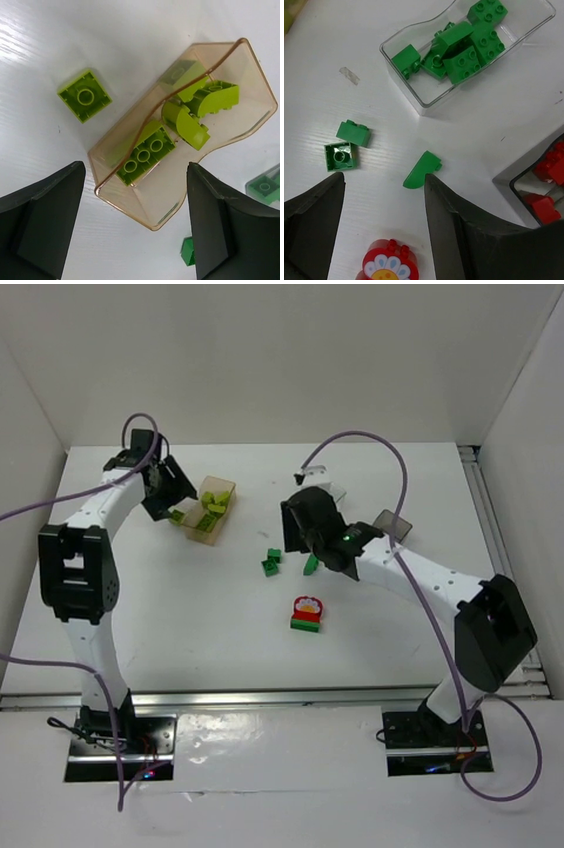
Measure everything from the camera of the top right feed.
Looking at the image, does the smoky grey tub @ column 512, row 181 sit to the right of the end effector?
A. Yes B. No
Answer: A. Yes
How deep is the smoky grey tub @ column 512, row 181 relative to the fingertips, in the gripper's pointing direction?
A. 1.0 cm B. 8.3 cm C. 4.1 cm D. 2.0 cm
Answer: C. 4.1 cm
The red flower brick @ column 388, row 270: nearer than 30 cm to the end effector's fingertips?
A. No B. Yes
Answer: B. Yes
